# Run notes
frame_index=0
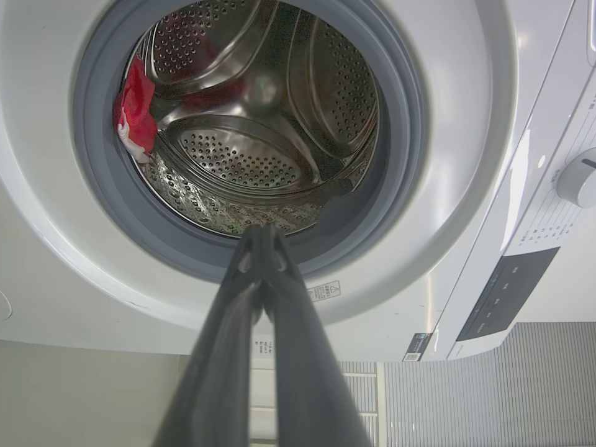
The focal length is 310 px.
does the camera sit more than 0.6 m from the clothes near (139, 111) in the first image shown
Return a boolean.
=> false
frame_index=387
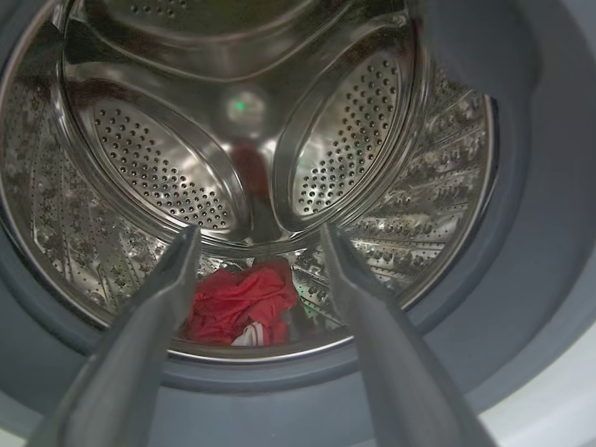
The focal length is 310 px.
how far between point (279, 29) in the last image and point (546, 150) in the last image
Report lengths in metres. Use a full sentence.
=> The Euclidean distance from point (279, 29) in the last image to point (546, 150) in the last image measures 0.37 m.
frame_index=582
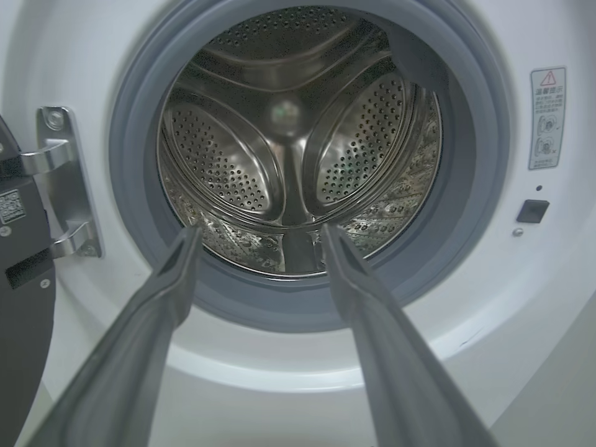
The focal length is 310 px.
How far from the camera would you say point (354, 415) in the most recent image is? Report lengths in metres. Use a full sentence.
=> The image puts point (354, 415) in the most recent image at a depth of 0.42 m.
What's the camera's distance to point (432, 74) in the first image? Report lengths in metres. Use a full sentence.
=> Judging by eye, point (432, 74) in the first image is 0.27 m from the camera.
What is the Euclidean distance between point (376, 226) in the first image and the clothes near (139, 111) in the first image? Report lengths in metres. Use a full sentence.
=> Measured in 3D, the distance from point (376, 226) in the first image to the clothes near (139, 111) in the first image is 0.32 m.
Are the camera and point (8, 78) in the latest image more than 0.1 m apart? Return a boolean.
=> true
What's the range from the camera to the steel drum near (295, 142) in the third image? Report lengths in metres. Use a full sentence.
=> Judging by eye, the steel drum near (295, 142) in the third image is 0.63 m from the camera.
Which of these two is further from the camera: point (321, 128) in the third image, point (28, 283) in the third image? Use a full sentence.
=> Of point (321, 128) in the third image and point (28, 283) in the third image, the one farther from the camera is point (321, 128) in the third image.
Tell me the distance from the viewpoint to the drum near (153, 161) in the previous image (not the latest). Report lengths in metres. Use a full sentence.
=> Along the camera's viewing axis, the drum near (153, 161) in the previous image (not the latest) is 0.48 m out.
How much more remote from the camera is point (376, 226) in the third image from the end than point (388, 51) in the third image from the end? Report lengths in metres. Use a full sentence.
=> Seen from the camera, point (376, 226) in the third image from the end lies further off than point (388, 51) in the third image from the end by about 0.10 m.
